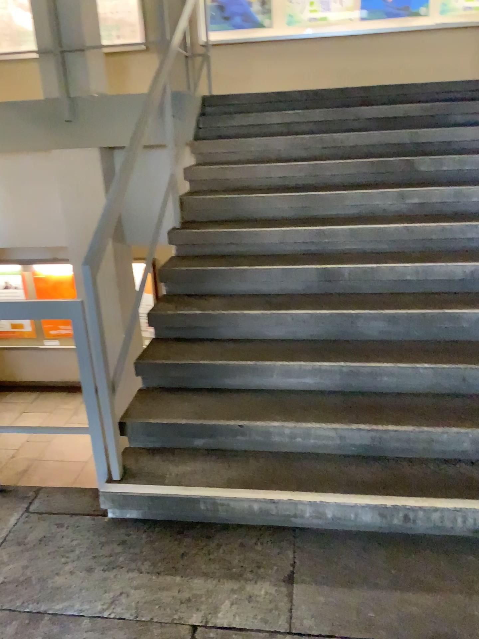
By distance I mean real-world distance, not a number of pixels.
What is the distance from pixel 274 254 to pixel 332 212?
0.50m

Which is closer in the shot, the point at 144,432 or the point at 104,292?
the point at 144,432

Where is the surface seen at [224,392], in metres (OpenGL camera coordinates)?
(-0.07, -0.39, -2.59)

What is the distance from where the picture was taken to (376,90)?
419 cm

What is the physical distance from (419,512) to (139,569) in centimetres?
109

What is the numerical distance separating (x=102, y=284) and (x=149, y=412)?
1.75 m

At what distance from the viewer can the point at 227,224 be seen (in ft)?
11.1

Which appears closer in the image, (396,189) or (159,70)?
(159,70)

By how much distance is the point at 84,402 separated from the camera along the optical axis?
2178 millimetres

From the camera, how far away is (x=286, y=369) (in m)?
2.56

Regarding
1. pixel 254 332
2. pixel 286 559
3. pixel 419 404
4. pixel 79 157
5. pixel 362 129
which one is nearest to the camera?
pixel 286 559

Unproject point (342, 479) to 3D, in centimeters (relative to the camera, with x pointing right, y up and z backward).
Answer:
(43, -69, -220)

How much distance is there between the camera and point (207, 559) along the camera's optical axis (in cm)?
202

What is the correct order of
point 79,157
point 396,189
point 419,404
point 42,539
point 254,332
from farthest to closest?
point 79,157, point 396,189, point 254,332, point 419,404, point 42,539

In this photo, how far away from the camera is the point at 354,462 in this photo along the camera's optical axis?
2.29 m

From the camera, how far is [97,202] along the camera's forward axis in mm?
4129

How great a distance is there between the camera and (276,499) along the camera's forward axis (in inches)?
82.8

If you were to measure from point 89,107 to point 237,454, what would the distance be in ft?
9.46

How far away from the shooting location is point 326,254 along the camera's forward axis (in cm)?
312

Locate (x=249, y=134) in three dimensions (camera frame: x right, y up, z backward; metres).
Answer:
(0.08, 1.32, -3.94)

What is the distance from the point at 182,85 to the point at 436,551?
3355 millimetres

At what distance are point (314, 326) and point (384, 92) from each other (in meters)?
2.38

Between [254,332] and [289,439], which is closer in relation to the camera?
[289,439]
